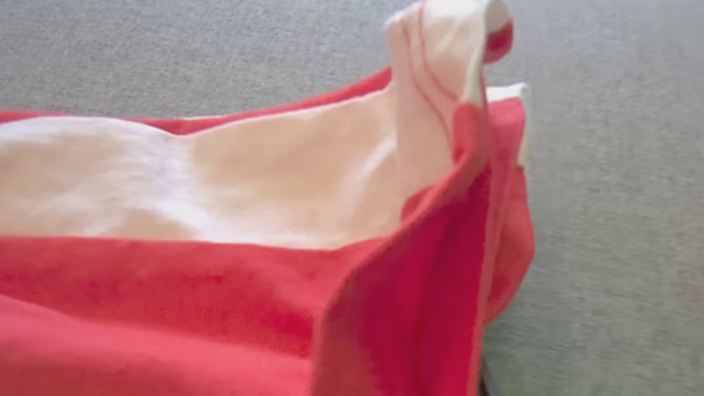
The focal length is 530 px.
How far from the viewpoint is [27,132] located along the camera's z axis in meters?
0.14

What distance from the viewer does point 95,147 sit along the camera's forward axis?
13.6 centimetres

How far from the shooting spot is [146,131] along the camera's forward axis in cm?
14.1

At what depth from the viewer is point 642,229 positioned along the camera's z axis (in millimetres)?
145

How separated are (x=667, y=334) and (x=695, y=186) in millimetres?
54

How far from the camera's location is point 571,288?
0.14 meters

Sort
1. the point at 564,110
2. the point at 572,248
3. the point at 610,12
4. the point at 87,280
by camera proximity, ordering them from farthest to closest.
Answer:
the point at 610,12
the point at 564,110
the point at 572,248
the point at 87,280

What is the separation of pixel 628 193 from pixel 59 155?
150 mm

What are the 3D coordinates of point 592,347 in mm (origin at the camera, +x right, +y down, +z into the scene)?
(60, 37, 125)

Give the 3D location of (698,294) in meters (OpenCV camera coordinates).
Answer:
(0.093, 0.026, 0.132)

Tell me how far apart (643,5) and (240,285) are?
200 millimetres

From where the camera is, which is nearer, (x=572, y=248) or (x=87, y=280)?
(x=87, y=280)

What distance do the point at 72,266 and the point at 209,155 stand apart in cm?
3.8

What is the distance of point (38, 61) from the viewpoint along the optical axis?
19.4 cm

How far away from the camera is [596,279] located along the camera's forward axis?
136mm

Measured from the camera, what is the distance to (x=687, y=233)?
5.67 inches

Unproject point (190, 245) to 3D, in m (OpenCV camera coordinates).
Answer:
(-0.033, 0.010, 0.116)

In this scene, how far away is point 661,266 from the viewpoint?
0.14 m

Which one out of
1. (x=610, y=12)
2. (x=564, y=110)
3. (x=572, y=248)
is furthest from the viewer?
(x=610, y=12)

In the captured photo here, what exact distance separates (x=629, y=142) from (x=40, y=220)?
0.530ft

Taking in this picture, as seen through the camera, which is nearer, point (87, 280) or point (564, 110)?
point (87, 280)

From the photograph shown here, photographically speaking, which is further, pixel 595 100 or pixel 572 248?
pixel 595 100

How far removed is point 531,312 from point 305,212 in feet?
0.20
